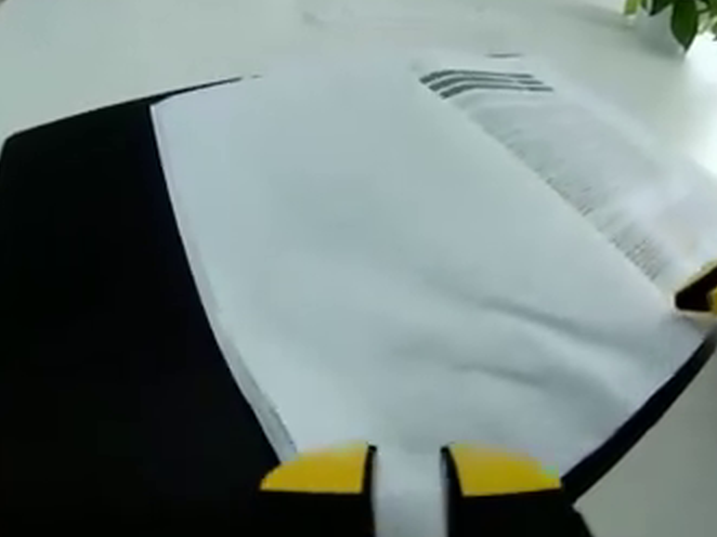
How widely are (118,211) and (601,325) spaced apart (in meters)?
0.229

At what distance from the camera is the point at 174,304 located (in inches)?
6.69

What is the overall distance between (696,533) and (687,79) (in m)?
0.704

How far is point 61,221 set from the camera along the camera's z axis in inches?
7.52

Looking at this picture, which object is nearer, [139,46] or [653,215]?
[653,215]

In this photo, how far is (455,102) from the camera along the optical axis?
11.62 inches

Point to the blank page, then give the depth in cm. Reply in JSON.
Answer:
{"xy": [403, 260], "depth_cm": 19.4}

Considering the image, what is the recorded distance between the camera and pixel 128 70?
30.8 cm

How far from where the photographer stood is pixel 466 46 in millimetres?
416

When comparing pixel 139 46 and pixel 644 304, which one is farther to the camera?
pixel 139 46

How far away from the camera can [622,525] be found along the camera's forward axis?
12.2 cm

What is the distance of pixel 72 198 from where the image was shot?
0.669 ft

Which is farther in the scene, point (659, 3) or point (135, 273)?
point (659, 3)

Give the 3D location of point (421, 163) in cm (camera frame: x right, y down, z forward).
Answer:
(3.4, -5.7, 24.3)

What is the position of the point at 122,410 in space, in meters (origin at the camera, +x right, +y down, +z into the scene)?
(-0.082, 0.050, 0.137)

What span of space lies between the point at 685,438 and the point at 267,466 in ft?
0.537

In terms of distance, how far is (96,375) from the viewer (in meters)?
0.144

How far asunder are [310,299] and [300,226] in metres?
0.042
